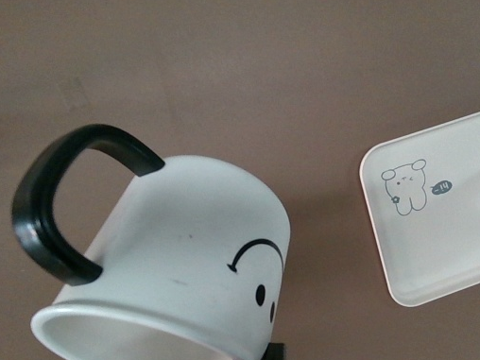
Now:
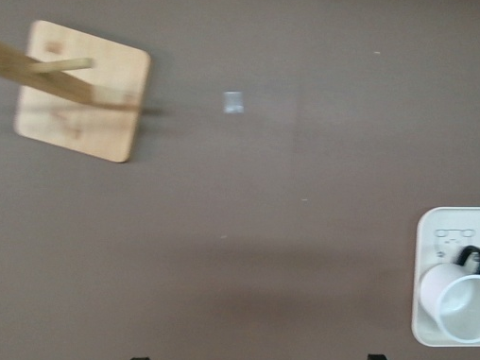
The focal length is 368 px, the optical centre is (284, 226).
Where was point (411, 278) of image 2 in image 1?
[372, 235]
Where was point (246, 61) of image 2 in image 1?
[69, 32]
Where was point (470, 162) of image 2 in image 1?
[396, 79]
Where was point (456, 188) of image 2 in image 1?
[390, 115]
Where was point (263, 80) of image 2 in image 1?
[102, 52]
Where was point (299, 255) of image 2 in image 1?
hidden
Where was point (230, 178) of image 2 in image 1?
[109, 192]
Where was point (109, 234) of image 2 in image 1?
out of view
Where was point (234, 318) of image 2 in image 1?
hidden
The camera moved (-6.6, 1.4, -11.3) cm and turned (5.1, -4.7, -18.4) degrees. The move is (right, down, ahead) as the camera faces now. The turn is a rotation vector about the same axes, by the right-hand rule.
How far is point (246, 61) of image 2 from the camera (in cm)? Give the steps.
Same point in image 1: (69, 32)
Lens distortion: small
Without the rotation = (69, 32) rotated by (-5.1, 4.7, 18.4) degrees = (176, 30)
Parallax in x = 176 − 246 = -70 px
Pixels from centre = 176 − 284 = -108 px
Depth = (focal length × move right − pixels from centre × move ahead) / parallax = (368 × (-6.6) − (-108) × (-11.3)) / (-70) = (-2428.8 − 1220.4) / (-70) = -3649.2 / (-70) = 52.1 cm
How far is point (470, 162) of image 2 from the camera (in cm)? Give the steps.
Same point in image 1: (396, 79)
Lens distortion: small
Without the rotation = (396, 79) rotated by (-5.1, 4.7, 18.4) degrees = (462, 158)
Parallax in x = 462 − 470 = -8 px, too small to triangulate
Depth ≈ 53.8 cm
